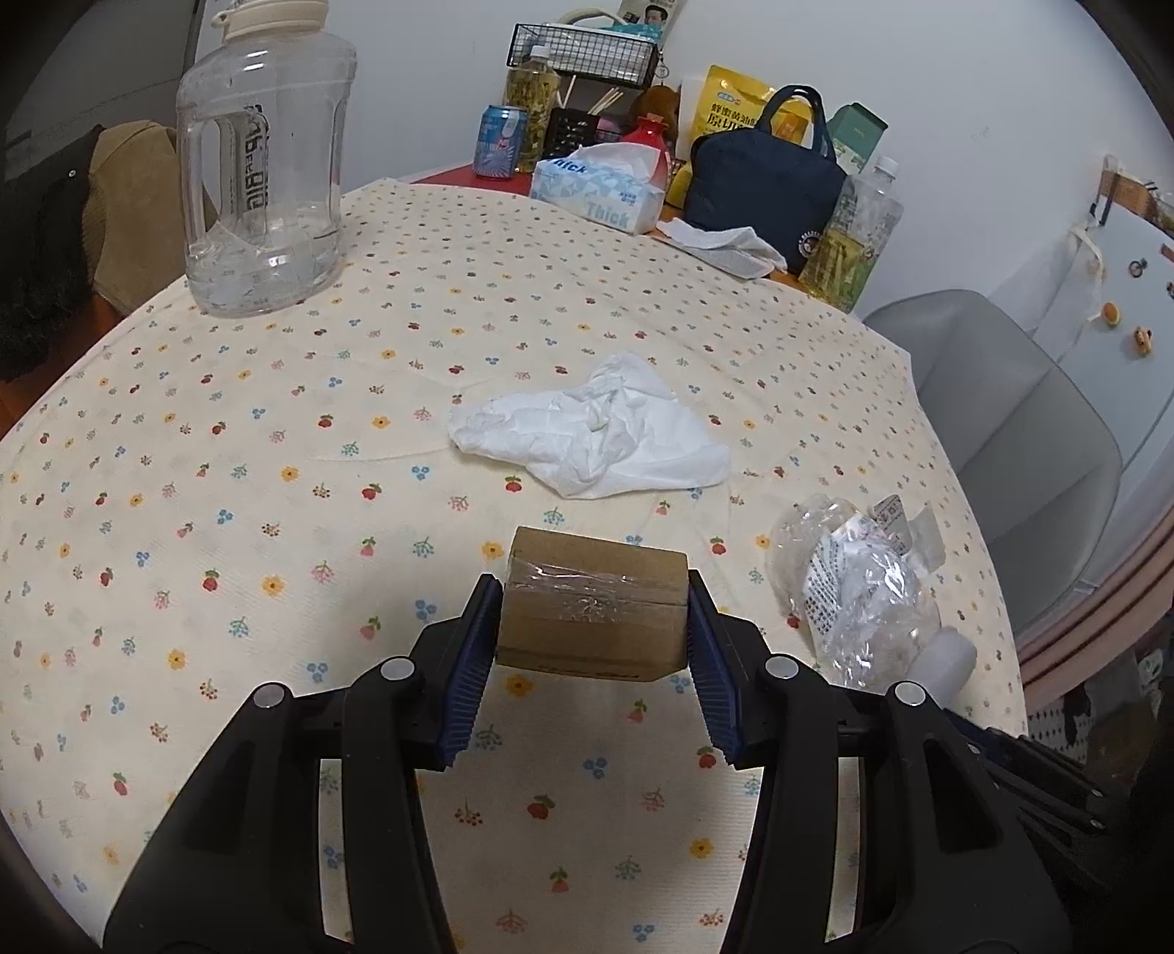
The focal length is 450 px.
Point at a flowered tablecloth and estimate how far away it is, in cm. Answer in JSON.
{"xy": [256, 478], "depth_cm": 14.6}
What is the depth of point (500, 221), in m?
0.39
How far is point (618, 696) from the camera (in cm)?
13.1
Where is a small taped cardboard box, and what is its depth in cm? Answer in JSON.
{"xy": [591, 617], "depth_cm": 10.0}
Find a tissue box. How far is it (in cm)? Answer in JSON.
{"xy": [597, 188], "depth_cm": 42.2}
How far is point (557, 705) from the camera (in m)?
0.12
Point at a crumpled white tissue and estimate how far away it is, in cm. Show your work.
Pixel: (593, 434)
Edge pixels: (584, 380), (594, 500)
Size in the image = √((594 - 584)² + (500 - 380)²) = 120 px
Real size ≈ 5.0 cm
Depth = focal length · real size / size in the image = 450 · 5.0 / 120 = 18.8 cm
